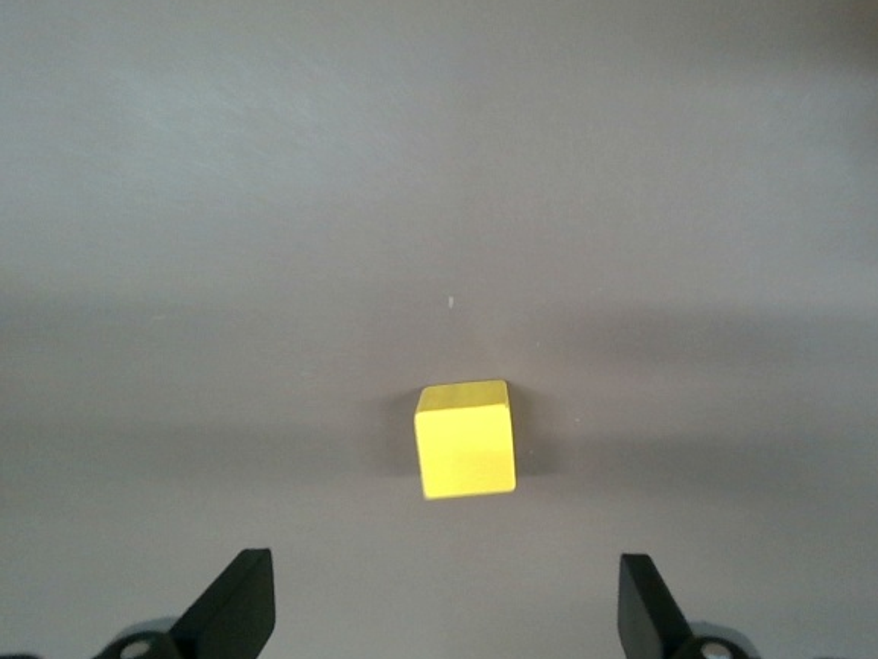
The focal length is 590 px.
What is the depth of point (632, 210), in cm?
32.5
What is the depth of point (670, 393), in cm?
34.9
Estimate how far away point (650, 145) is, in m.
0.316
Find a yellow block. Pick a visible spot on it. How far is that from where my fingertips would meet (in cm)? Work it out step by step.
Where the fingertips would meet: pixel (452, 568), depth ≈ 16.4 cm
Yellow block: pixel (467, 437), depth ≈ 31.0 cm
Ahead = object depth − fingertip depth = 31.0 − 16.4 = 14.6 cm
Right of the fingertips ≈ -0.1 cm
Down from the fingertips ≈ -1.6 cm
Total distance = √(ahead² + right² + down²) = √(14.6² + (-0.1)² + (-1.6)²) = 14.7 cm
